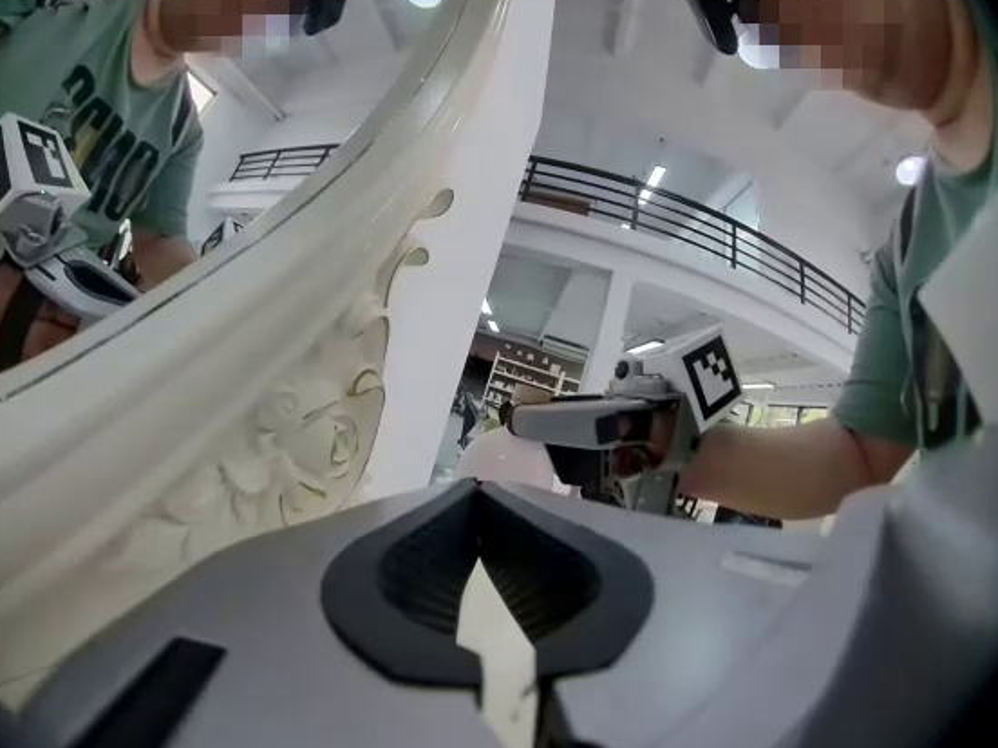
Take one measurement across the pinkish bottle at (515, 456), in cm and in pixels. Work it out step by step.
Real size ≈ 7.0 cm
Edge pixels: (463, 451), (551, 461)
Size in the image = √((551 - 463)² + (461 - 451)²) = 89 px
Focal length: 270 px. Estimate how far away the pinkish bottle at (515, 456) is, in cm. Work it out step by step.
Distance from the camera = focal length · real size / size in the image = 270 · 7.0 / 89 = 21.2 cm
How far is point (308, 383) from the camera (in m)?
0.14
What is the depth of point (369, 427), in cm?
23.0
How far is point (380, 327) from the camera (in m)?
0.21
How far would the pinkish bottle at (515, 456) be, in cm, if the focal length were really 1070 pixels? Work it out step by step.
Distance from the camera = focal length · real size / size in the image = 1070 · 7.0 / 89 = 84.2 cm
